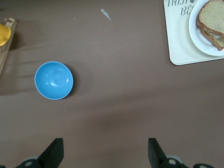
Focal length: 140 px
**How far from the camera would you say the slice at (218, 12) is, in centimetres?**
~47.2 cm

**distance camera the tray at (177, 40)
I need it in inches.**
~21.0 in

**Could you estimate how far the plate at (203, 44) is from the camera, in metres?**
~0.531 m

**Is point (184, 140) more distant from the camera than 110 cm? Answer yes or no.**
No

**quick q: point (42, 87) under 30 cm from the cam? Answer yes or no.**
No

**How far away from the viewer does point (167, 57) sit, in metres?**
~0.542 m

